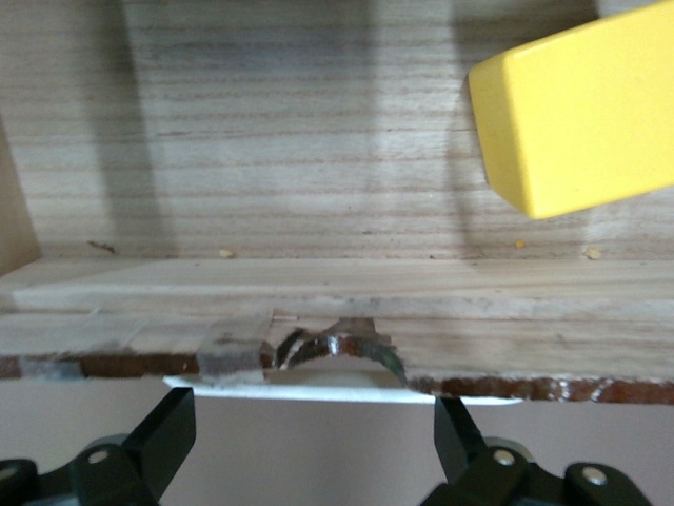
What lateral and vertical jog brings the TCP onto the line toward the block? right: 7.4 cm, up: 10.8 cm
